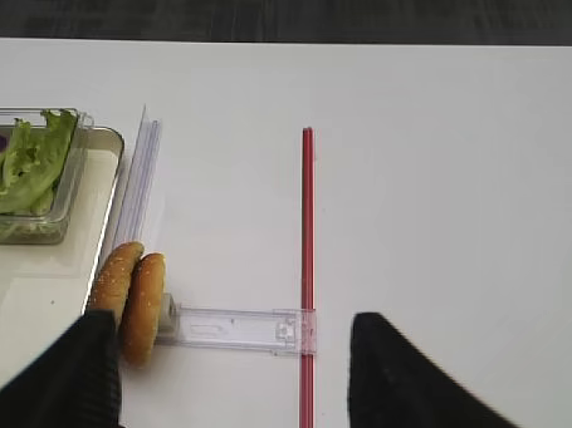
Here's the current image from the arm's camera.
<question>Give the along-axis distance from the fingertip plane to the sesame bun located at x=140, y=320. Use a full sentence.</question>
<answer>Depth-wise, along the approach, the sesame bun located at x=140, y=320 lies in front of the fingers by 28.1 cm.</answer>
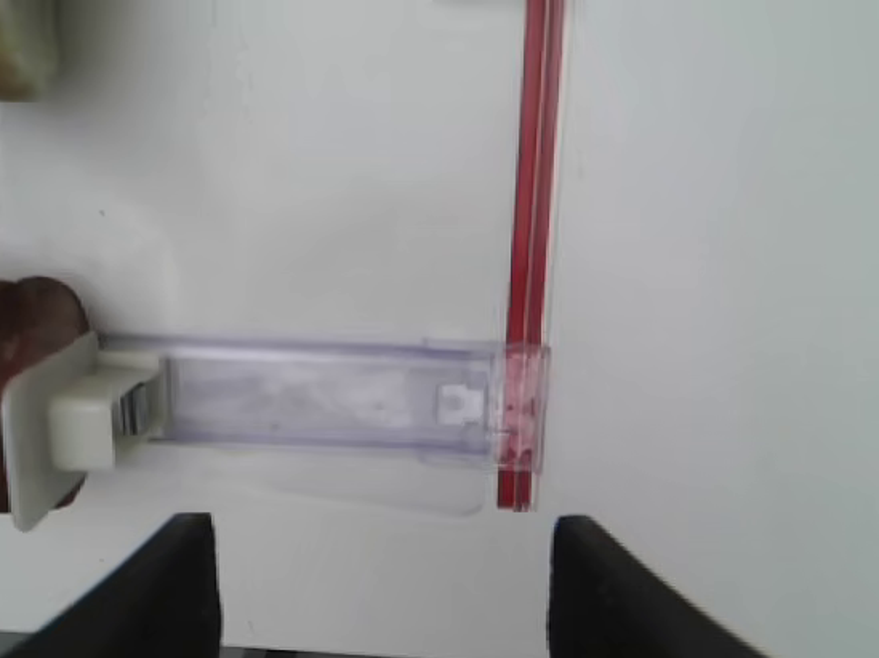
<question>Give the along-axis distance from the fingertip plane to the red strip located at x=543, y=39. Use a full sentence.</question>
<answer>Depth-wise, along the approach, the red strip located at x=543, y=39 lies in front of the fingers by 12.6 cm.</answer>
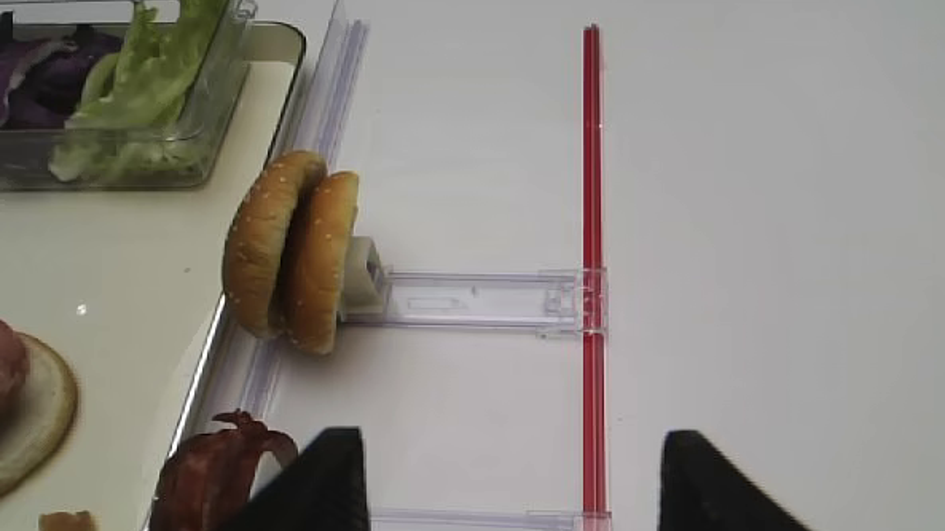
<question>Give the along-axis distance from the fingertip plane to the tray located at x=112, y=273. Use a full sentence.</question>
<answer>Depth-wise, along the approach, the tray located at x=112, y=273 lies in front of the fingers by 30.0 cm.</answer>
